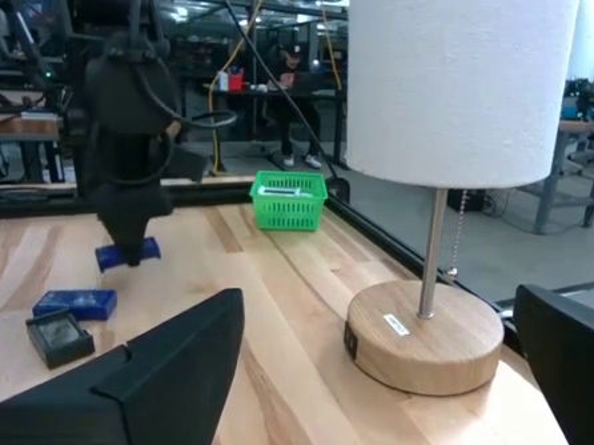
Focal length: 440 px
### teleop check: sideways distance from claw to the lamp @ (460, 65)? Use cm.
right: 5.5

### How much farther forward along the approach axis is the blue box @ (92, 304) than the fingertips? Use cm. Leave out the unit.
25.7

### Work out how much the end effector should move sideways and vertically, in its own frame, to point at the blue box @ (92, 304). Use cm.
left: 24.8 and down: 14.1

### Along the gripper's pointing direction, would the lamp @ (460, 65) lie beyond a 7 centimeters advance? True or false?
True.

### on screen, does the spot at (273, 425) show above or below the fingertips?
Below.

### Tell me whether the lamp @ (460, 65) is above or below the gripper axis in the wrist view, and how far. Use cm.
up: 6.2

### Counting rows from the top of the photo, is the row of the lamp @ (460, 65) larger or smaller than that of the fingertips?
Smaller.

